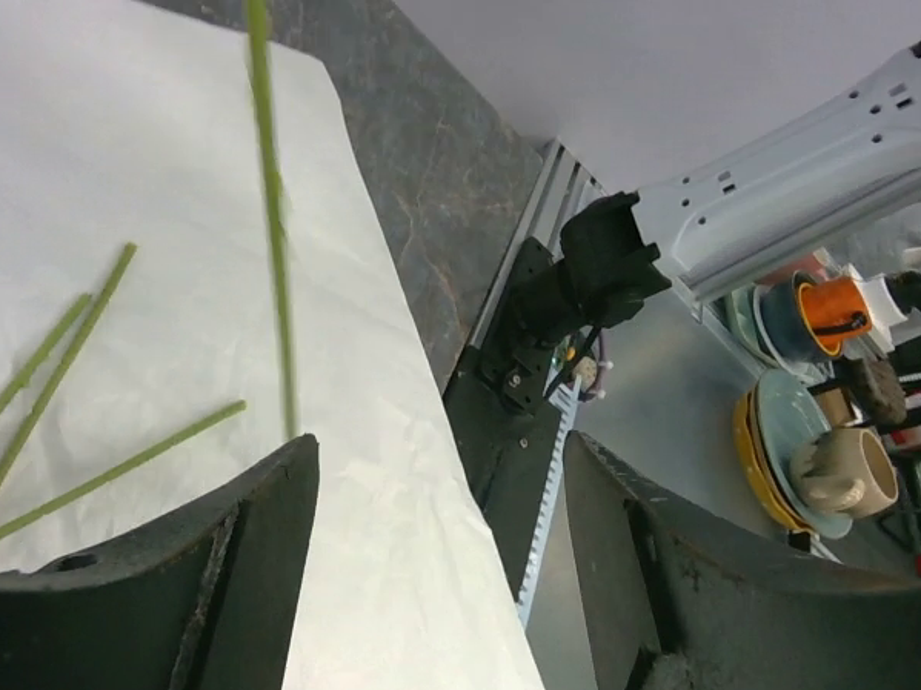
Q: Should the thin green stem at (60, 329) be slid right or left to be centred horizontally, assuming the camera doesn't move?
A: right
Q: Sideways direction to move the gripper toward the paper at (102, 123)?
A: left
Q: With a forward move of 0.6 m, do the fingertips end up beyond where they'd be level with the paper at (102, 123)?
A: yes
